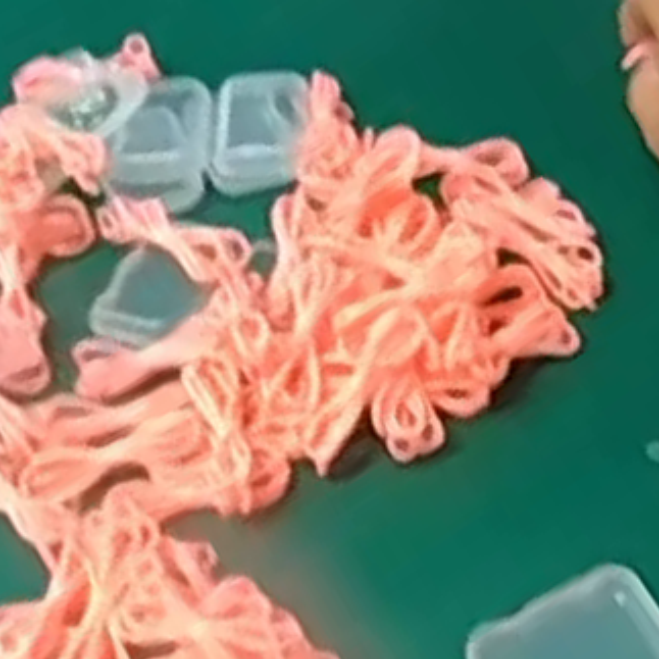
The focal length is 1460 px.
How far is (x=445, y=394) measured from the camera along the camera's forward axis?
0.474 metres

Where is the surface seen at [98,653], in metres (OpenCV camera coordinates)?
(-0.063, 0.089, 0.422)

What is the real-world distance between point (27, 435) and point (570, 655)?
0.599 feet

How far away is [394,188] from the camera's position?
20.39 inches

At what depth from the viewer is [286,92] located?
0.579 metres

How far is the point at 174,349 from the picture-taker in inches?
19.01

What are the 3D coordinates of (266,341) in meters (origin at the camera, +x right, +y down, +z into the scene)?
(-0.020, 0.004, 0.462)

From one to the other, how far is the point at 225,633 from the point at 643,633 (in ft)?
0.389

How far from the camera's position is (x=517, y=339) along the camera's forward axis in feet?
1.586

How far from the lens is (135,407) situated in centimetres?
47.8

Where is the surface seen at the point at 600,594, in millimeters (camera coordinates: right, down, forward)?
(79, 76, 426)

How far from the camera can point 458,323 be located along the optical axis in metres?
0.465

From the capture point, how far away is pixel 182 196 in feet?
1.828

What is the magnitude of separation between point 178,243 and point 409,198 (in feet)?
0.272

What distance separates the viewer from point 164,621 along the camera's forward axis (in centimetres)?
41.8
